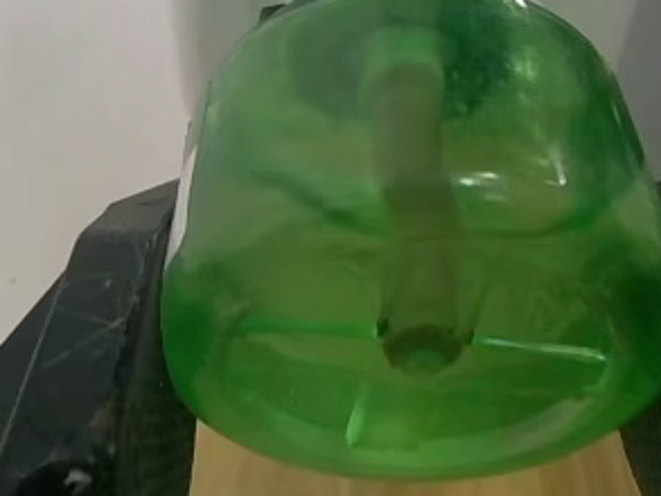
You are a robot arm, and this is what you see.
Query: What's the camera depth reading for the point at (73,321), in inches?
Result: 2.7 inches
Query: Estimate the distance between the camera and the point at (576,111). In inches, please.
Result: 2.7 inches
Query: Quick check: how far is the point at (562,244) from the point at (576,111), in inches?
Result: 0.4 inches
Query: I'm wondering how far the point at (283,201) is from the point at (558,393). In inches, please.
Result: 1.1 inches
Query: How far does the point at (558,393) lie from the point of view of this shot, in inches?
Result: 2.8 inches
